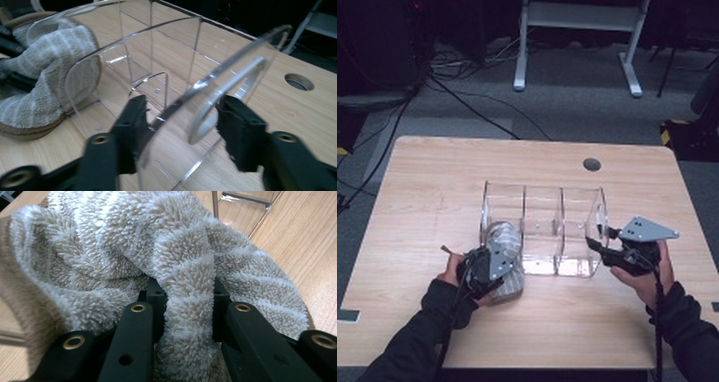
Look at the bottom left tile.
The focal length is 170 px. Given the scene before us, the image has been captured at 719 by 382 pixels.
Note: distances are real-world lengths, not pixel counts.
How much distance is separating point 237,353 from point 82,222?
0.097 metres

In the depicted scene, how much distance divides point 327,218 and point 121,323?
0.172 m

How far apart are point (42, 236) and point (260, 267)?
0.393 feet

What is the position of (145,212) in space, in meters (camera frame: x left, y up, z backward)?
(0.011, 0.035, -0.080)

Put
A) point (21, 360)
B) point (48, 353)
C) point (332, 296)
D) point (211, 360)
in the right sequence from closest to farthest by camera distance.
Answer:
point (48, 353), point (211, 360), point (332, 296), point (21, 360)

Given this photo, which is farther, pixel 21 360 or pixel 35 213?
pixel 21 360

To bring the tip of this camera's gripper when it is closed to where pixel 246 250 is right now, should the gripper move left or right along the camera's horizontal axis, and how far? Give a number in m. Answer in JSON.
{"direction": "right", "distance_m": 0.035}

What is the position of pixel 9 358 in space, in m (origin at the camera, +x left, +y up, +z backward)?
(0.154, -0.069, -0.166)

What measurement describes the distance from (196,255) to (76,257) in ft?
0.210

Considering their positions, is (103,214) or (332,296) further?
(332,296)

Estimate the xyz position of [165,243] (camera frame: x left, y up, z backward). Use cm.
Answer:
(0.1, 2.0, -8.0)

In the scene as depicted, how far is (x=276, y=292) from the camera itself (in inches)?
3.57

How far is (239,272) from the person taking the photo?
0.098 metres

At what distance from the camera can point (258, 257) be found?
9.9 cm

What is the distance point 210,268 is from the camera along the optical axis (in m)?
0.082

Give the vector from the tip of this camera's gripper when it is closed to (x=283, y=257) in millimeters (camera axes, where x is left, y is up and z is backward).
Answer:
(-78, 24, -20)

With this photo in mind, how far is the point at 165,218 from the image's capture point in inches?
3.13

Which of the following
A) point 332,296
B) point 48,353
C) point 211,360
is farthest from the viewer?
point 332,296

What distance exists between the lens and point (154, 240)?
8.4 cm

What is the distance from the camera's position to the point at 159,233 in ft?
0.267

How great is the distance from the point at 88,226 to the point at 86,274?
0.084 feet

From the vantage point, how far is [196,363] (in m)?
0.073

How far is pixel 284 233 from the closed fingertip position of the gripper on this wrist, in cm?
10.0

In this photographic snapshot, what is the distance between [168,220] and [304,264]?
0.110m

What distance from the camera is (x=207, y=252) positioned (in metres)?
0.082

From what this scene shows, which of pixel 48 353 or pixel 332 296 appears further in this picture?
pixel 332 296

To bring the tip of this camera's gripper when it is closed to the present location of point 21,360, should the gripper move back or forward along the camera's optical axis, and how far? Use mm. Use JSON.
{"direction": "forward", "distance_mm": 49}
